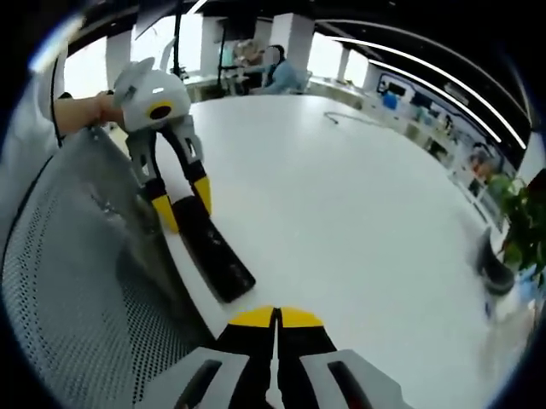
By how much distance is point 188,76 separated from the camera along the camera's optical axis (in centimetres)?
190.7

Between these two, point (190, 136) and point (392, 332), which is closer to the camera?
point (392, 332)

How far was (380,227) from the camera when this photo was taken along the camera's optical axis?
0.25 m

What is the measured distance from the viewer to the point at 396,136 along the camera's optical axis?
0.68 meters

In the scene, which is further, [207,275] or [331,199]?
[331,199]

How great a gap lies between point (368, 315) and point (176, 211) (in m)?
0.26

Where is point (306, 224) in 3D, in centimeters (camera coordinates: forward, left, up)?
(23.4, -4.3, -0.6)

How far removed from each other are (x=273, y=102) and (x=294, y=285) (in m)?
0.78

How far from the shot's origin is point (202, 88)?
1683 mm

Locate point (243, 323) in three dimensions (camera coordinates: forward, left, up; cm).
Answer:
(8.3, 1.6, -5.4)

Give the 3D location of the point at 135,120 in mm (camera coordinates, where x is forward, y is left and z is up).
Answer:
(118, 136, 98)

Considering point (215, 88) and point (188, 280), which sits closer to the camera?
point (188, 280)

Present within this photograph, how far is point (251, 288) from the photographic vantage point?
6.43 inches

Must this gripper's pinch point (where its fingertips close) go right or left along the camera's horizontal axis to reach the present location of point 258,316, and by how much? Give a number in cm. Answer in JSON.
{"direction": "left", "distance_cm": 2.0}

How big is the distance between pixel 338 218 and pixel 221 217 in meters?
0.16

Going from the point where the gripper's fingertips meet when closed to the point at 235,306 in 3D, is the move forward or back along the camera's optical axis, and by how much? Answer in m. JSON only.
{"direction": "forward", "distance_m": 0.029}

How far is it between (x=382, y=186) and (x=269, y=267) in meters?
0.30

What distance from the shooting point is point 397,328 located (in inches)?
5.70

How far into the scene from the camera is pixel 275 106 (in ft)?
2.05

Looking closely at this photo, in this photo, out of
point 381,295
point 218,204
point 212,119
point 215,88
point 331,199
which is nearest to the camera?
point 381,295

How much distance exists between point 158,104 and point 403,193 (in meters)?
0.45

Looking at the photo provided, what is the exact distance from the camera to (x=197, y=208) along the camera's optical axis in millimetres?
213

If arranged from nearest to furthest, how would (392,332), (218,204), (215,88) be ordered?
1. (392,332)
2. (218,204)
3. (215,88)

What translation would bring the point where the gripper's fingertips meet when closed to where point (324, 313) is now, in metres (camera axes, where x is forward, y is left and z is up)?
(0.031, -0.040, -0.039)

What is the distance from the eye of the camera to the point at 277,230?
22.3 cm

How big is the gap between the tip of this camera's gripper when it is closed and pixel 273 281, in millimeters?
53

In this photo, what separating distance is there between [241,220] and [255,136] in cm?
26.2
